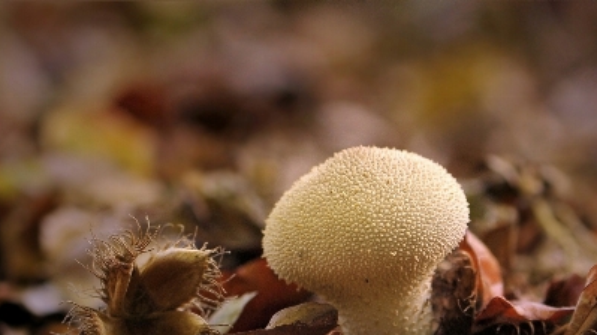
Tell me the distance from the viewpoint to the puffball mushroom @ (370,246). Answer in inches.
9.3 inches.
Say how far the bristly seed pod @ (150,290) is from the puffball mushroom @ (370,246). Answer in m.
0.041 meters.
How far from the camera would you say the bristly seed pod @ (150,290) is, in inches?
9.8 inches.
